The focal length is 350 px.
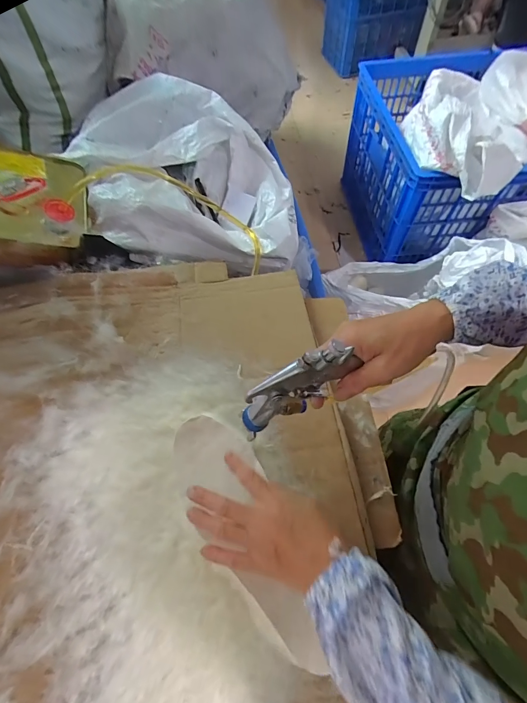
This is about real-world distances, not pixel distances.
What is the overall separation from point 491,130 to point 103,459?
4.670 ft

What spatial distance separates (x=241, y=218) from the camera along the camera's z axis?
0.734m

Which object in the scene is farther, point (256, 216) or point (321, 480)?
point (256, 216)

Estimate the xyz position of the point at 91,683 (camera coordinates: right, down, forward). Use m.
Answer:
(-0.163, 0.315, 0.331)

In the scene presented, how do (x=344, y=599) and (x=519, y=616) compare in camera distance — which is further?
(x=344, y=599)

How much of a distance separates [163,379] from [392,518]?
0.341 meters

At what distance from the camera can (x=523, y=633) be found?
20.3cm

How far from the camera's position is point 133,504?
1.322 ft

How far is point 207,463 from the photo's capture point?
16.23 inches

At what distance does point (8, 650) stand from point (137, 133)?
83.5cm

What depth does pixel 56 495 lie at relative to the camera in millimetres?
399

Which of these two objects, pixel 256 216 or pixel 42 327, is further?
pixel 256 216

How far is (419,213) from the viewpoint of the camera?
46.76 inches

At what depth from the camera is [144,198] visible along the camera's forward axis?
61.9cm

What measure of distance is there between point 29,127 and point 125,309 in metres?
0.687

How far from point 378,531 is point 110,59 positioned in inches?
44.31

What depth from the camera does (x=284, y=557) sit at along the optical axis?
0.999 ft

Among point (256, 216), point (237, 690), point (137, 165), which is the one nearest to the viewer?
point (237, 690)

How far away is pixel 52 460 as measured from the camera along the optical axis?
41.5 cm

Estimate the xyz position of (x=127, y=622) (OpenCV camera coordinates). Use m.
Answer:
(-0.138, 0.275, 0.353)

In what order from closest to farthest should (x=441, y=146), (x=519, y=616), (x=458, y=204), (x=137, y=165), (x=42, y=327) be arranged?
1. (x=519, y=616)
2. (x=42, y=327)
3. (x=137, y=165)
4. (x=441, y=146)
5. (x=458, y=204)

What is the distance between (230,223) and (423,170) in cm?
69.8

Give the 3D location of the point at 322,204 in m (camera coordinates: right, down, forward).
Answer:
(0.283, -0.701, 1.667)
